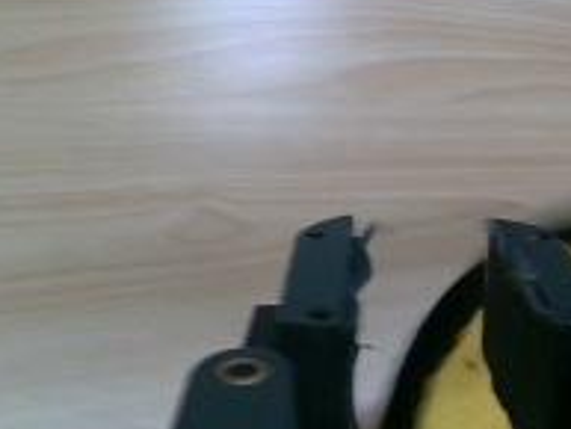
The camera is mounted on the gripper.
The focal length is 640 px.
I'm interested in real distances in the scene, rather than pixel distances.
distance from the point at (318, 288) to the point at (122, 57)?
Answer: Around 14.7cm.
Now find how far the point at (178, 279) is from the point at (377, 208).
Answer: Around 6.5cm.
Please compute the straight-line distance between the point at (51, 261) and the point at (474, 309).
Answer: Around 11.6cm.
